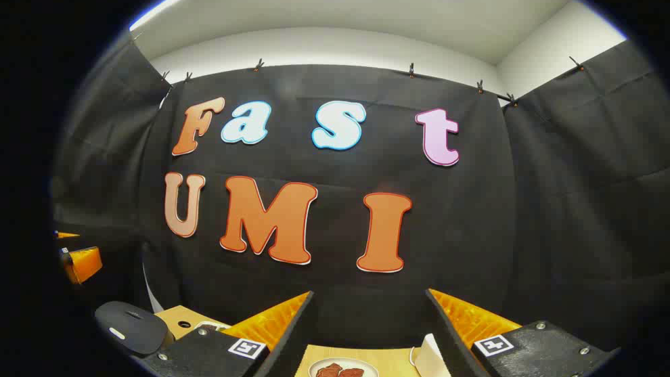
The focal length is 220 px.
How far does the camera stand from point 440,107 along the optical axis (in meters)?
0.860

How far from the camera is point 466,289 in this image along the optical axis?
26.55 inches

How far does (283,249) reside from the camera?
755mm

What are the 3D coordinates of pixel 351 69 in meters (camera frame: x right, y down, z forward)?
(0.056, -0.656, 0.908)

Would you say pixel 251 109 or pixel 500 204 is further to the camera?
pixel 251 109

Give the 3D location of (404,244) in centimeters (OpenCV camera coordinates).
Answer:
(24.9, 23.1, 74.0)

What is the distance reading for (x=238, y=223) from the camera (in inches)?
30.96

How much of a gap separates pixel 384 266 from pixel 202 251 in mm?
773

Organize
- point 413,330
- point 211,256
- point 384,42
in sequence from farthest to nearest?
point 384,42 > point 211,256 > point 413,330

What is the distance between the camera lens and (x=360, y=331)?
2.221 feet

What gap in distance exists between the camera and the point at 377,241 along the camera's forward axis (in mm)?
747

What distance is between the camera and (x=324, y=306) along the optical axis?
710 mm

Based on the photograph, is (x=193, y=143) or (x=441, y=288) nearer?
(x=441, y=288)

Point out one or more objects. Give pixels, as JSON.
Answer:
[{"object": "cooker", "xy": [131, 329]}]

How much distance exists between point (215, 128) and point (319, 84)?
20.90 inches

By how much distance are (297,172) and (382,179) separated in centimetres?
32.1

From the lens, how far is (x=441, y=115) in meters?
0.842

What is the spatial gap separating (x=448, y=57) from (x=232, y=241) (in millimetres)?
2023
